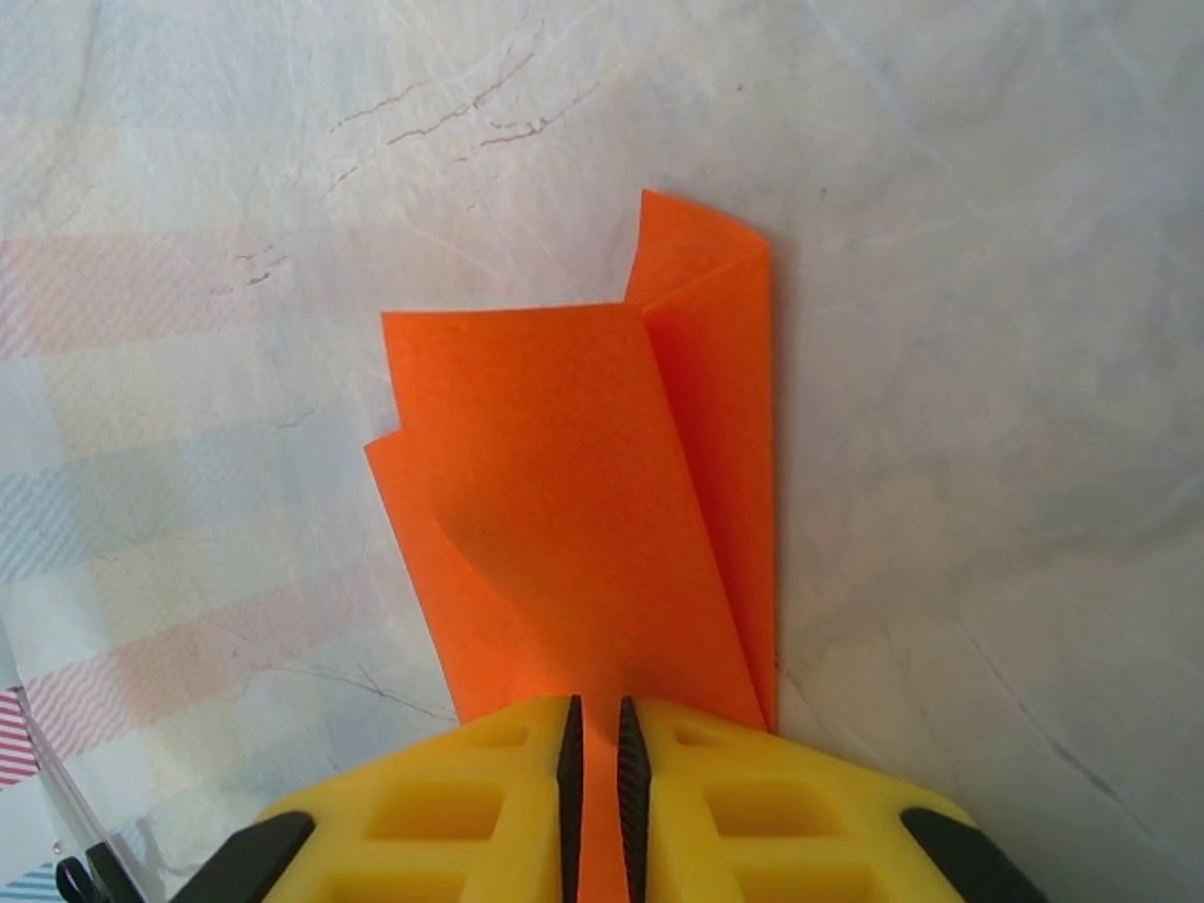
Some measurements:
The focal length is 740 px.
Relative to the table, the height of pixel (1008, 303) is zero centimetres.
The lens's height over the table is six centimetres.
